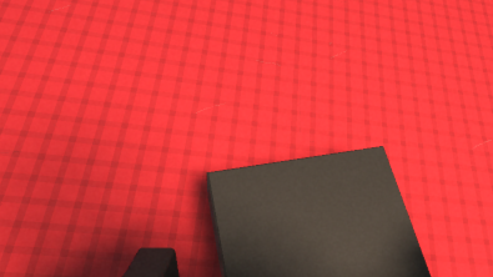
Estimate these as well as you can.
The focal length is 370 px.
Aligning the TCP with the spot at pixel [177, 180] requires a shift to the left.
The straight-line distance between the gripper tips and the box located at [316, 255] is 3.4 centimeters.
